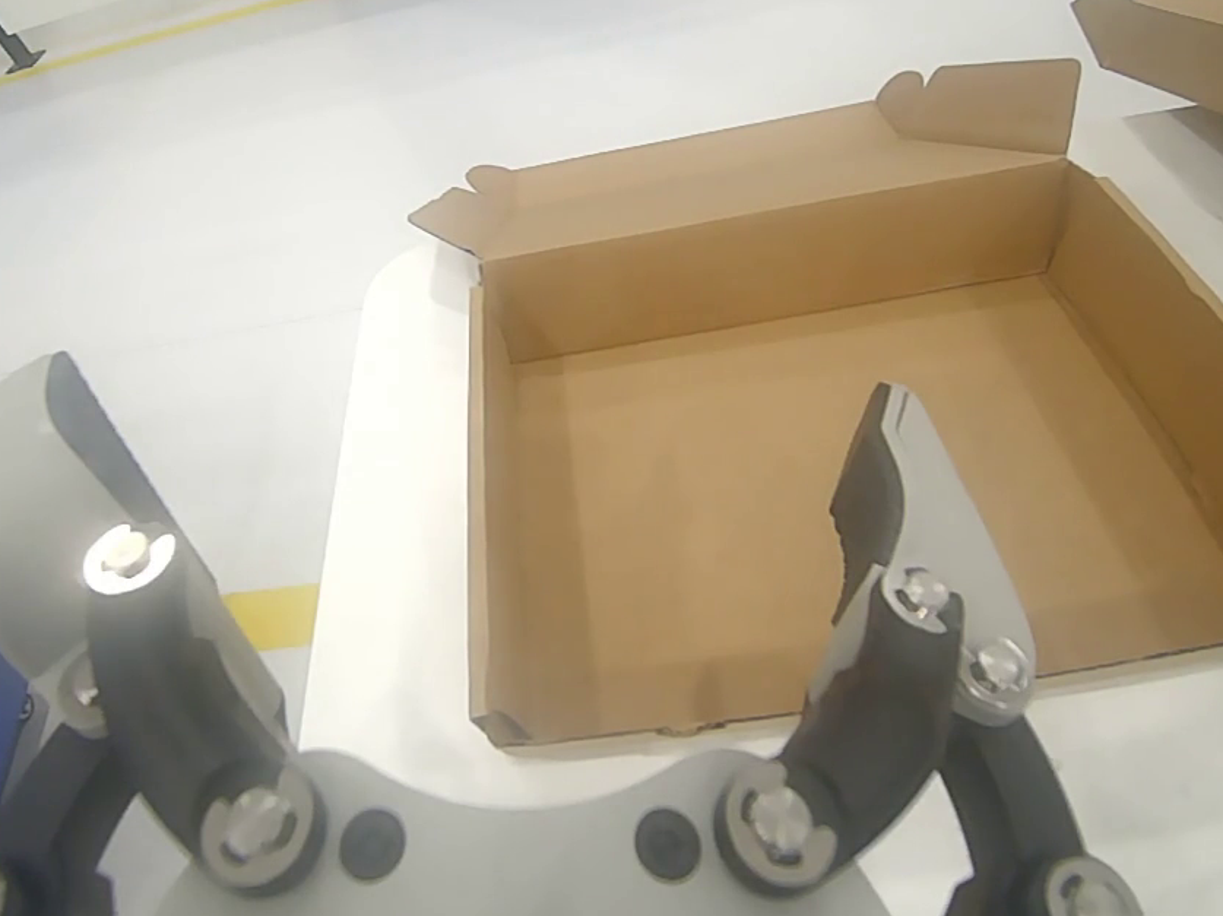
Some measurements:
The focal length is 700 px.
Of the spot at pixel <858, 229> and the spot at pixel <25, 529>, the spot at pixel <858, 229> is lower.
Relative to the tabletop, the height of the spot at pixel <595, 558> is 0.0cm.
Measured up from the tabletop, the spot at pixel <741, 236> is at 5.3cm.
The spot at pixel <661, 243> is 5.7cm above the tabletop.
